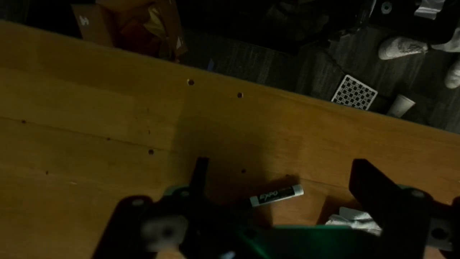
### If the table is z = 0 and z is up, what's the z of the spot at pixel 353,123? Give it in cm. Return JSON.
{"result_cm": 0.0}

